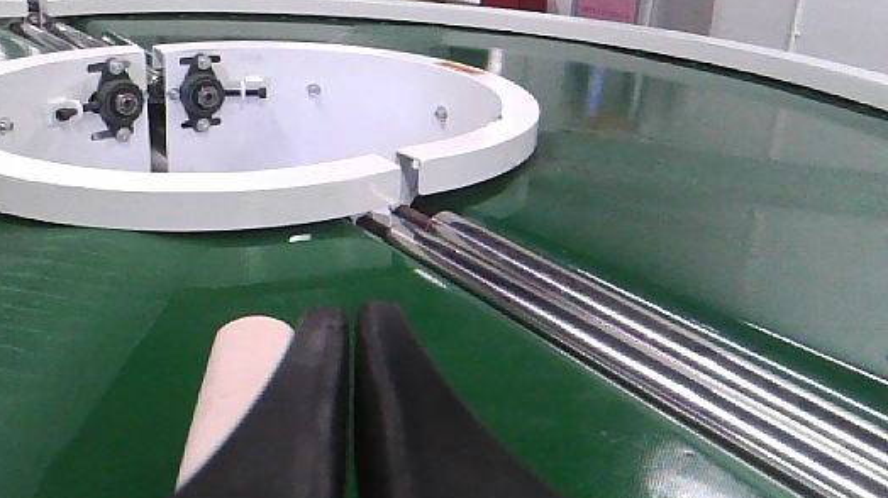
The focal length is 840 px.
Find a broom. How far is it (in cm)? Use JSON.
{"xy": [238, 392], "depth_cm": 34.3}
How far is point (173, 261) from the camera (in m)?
0.586
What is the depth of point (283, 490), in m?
0.075
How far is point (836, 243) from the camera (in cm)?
67.3
